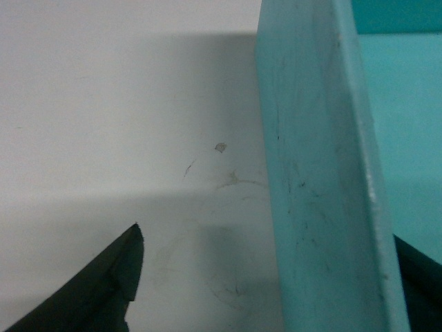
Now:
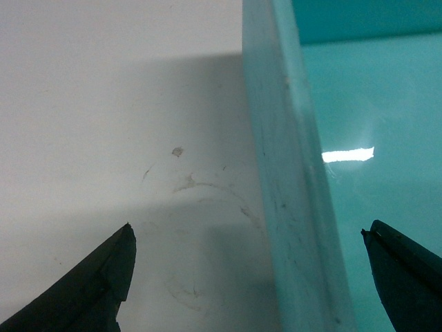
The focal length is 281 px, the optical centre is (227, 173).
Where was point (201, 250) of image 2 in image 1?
[243, 248]
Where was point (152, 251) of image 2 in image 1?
[194, 248]
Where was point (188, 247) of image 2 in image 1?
[230, 246]
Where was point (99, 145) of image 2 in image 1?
[139, 137]
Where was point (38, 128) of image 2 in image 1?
[74, 116]
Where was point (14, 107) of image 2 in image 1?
[48, 92]
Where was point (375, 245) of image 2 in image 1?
on the gripper
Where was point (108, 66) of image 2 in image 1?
[147, 54]
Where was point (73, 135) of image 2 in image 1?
[111, 125]
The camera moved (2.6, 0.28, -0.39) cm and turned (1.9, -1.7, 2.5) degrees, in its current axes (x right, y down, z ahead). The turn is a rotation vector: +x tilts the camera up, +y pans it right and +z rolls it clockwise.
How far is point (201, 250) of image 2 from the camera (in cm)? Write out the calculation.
In image 1: (243, 248)
Lens distortion: small
With the camera's turn undone = (243, 248) rotated by (-1.9, 1.7, -2.5) degrees = (255, 257)
Disparity in x = 255 - 201 = 54 px
Pixels from centre = 255 - 227 = 28 px
Depth = (focal length * move right - pixels from centre * move ahead) / disparity = (281 * 2.6 - 28 * (-0.39)) / 54 = (730.6 - (-10.92)) / 54 = 741.52 / 54 = 13.7 cm
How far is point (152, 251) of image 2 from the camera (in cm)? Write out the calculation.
In image 1: (194, 248)
Lens distortion: small
With the camera's turn undone = (194, 248) rotated by (-1.9, 1.7, -2.5) degrees = (206, 259)
Disparity in x = 206 - 152 = 54 px
Pixels from centre = 206 - 227 = -21 px
Depth = (focal length * move right - pixels from centre * move ahead) / disparity = (281 * 2.6 - (-21) * (-0.39)) / 54 = (730.6 - 8.19) / 54 = 722.41 / 54 = 13.4 cm
